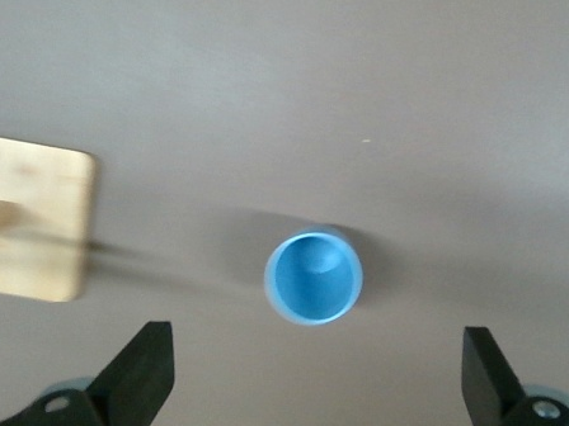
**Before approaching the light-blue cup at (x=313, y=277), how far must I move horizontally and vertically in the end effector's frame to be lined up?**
28 mm left, 81 mm down

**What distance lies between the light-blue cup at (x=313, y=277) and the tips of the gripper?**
About 349 mm

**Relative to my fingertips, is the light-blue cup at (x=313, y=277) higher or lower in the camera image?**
Higher

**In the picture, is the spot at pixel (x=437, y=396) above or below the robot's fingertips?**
Below

